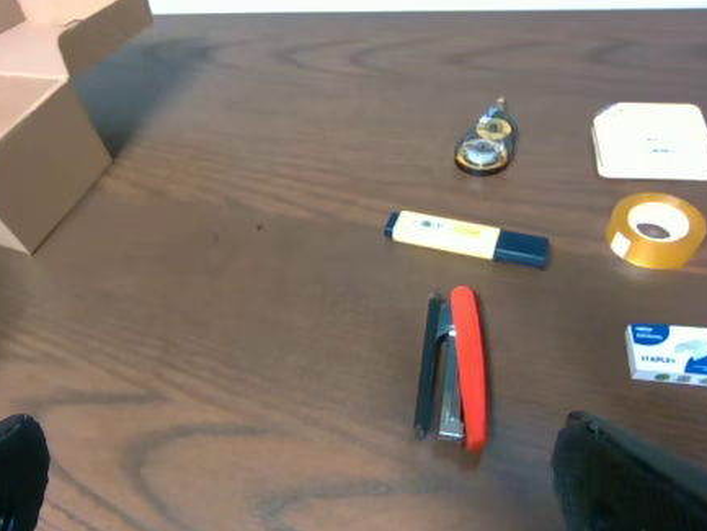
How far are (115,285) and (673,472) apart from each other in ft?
1.388

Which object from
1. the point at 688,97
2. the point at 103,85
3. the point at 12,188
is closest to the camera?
the point at 12,188

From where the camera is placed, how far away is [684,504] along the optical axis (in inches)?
2.75

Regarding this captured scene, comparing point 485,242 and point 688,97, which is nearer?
point 485,242

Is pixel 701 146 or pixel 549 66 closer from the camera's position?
pixel 701 146

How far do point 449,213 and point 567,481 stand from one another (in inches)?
13.67

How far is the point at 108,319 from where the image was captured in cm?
40.1

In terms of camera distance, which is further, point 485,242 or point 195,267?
point 195,267

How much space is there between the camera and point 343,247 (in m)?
0.422

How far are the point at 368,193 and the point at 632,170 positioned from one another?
202mm

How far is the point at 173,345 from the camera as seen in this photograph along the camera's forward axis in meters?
0.381

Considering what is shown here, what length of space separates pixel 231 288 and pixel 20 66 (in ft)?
1.072

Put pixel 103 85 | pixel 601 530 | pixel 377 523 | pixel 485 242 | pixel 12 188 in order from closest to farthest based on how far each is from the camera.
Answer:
pixel 601 530
pixel 377 523
pixel 485 242
pixel 12 188
pixel 103 85

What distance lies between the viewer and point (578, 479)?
93 mm

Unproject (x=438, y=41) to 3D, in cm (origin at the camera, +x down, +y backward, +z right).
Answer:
(-24.6, -59.3, 9.1)

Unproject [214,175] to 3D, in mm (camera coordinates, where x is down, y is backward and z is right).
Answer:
(-86, -495, -133)

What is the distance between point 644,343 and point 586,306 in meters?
0.044

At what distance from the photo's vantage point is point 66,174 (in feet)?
1.551

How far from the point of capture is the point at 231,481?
1.039 ft

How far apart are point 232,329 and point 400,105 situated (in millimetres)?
284

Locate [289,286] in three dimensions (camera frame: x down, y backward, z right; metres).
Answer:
(0.016, -0.404, -0.050)

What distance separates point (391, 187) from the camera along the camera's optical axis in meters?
0.459

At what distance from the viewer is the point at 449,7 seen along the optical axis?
2.078 ft
